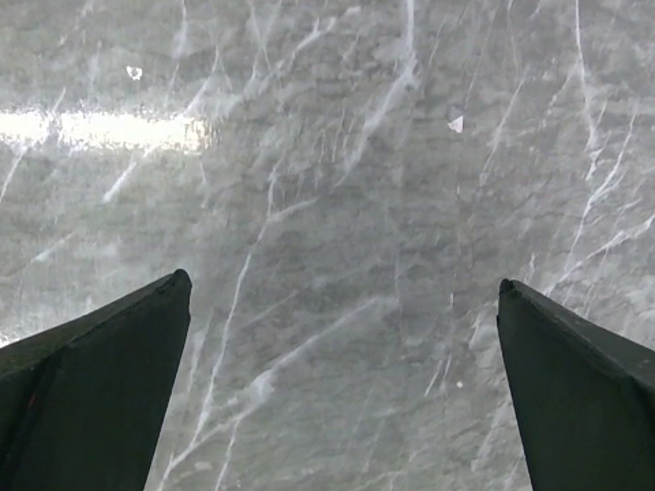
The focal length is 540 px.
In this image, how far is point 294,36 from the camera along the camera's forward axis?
0.283 meters

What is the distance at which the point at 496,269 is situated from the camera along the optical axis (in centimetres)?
32.4

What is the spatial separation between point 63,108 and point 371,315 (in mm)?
196

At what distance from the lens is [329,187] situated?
29.8 cm

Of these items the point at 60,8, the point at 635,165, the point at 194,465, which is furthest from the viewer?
the point at 635,165

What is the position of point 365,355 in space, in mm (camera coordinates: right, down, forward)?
(22, 64, 316)

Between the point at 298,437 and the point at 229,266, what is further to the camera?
the point at 298,437

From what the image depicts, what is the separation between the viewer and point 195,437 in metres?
0.305

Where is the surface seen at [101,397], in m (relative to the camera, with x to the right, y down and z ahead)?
(-0.043, 0.029, 0.105)

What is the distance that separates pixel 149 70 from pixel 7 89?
0.217ft

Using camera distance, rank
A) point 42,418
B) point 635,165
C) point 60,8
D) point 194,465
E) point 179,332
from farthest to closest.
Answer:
point 635,165 > point 194,465 > point 60,8 > point 179,332 > point 42,418

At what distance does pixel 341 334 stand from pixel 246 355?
55mm

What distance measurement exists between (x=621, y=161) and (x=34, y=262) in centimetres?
34.6

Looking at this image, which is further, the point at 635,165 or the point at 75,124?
the point at 635,165

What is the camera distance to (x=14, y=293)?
27.8 centimetres

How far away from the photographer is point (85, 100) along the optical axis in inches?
10.63

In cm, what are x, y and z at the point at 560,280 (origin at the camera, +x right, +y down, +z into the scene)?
(14.9, 2.2, 33.3)

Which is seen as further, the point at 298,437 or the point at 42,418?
the point at 298,437

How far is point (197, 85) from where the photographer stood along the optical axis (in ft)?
0.913

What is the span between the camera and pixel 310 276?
0.996 feet

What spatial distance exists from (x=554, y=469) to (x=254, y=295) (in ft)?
0.699

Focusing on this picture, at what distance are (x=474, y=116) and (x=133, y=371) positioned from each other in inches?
9.87

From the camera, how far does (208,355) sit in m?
0.300
